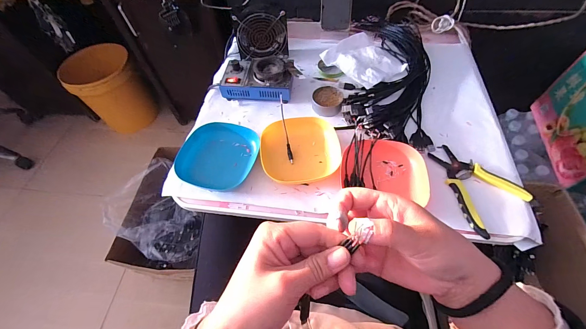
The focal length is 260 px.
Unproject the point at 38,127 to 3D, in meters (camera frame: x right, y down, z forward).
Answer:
(-1.235, -0.180, 1.283)

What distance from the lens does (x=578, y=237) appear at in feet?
1.860

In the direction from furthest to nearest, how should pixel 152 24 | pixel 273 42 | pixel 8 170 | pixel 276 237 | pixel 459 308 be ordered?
pixel 8 170
pixel 152 24
pixel 273 42
pixel 459 308
pixel 276 237

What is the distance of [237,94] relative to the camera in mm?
570

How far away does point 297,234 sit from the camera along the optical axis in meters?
0.214

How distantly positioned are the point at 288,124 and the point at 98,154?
4.049 feet

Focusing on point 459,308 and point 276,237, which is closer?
point 276,237

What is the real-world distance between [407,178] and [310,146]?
0.598 feet

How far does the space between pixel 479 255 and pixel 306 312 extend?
165mm

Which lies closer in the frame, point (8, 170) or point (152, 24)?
point (152, 24)

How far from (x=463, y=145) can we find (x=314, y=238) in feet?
1.373

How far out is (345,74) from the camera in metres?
0.596

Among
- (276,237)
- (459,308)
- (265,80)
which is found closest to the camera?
(276,237)

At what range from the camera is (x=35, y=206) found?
1175 mm

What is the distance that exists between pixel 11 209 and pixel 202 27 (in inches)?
44.78

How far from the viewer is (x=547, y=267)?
2.100ft

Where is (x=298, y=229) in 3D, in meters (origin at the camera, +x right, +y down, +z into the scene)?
(0.004, 0.053, 0.216)

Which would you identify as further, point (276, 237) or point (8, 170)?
point (8, 170)

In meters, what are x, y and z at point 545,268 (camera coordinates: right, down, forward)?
(0.617, 0.253, 0.645)

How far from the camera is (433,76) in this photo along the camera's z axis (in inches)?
23.36

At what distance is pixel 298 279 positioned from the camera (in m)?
0.196

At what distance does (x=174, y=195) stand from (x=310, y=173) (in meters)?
0.242

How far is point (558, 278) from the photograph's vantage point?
2.002 ft
